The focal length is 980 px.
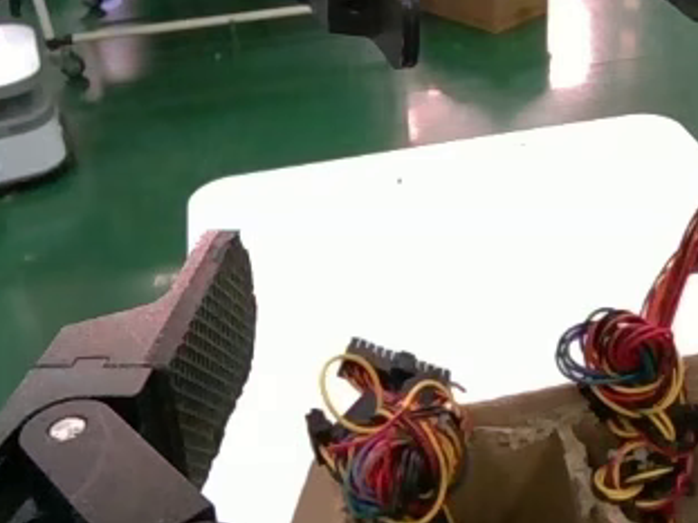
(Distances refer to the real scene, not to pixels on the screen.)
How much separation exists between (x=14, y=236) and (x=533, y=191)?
4.794ft

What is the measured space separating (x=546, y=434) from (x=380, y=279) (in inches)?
21.39

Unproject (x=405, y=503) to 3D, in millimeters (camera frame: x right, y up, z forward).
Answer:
(21, -84, 347)

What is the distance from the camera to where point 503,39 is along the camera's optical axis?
2.821 m

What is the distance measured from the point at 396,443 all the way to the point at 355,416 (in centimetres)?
5.5

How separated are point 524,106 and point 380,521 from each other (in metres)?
2.196

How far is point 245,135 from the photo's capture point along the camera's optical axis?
2490mm

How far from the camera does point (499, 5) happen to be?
2.817m

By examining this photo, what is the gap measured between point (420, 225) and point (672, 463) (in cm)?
64.4

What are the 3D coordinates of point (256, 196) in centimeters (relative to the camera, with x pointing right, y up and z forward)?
(-9.6, 7.2, 109.3)

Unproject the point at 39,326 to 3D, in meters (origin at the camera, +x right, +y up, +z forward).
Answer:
(-0.564, -0.118, 1.933)

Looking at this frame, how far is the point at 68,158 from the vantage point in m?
2.455

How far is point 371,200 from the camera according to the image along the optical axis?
1.063 meters

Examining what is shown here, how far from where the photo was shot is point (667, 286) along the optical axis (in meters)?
0.441

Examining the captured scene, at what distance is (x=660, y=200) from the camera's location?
100.5cm

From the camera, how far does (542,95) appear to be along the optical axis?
2.523 m

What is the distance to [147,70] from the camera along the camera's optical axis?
9.345 feet

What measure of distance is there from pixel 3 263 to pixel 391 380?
183.1 cm
